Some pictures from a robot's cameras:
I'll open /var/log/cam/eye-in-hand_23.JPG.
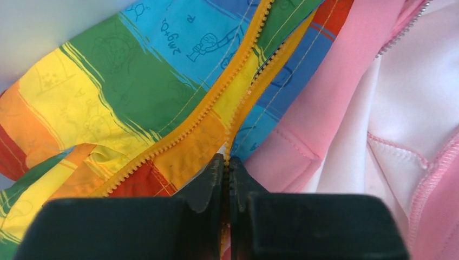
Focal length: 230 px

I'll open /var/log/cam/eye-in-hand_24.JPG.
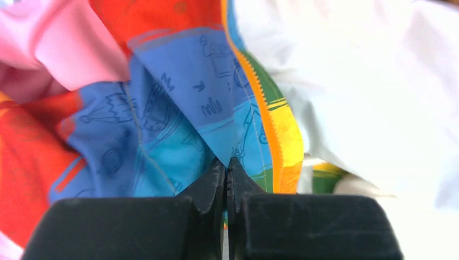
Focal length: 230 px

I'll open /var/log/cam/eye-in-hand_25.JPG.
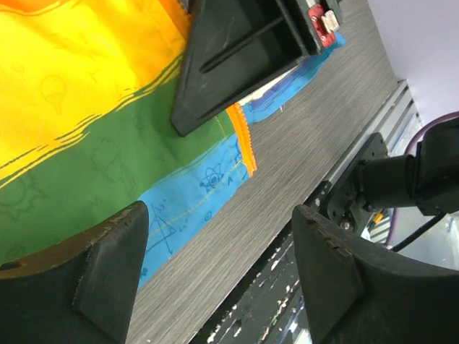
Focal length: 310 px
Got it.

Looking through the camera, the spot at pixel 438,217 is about 328mm away.
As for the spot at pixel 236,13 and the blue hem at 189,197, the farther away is the blue hem at 189,197.
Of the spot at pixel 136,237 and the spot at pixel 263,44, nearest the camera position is the spot at pixel 136,237.
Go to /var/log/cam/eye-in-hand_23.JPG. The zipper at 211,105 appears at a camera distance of 162mm.
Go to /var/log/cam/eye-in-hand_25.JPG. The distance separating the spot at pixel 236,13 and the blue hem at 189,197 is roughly 107mm.
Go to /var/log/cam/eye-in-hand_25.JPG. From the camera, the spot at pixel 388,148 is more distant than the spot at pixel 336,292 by 408mm.
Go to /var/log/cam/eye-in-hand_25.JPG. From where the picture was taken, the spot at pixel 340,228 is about 108mm away.
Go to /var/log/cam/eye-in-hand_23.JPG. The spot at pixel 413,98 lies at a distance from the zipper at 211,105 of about 138mm.
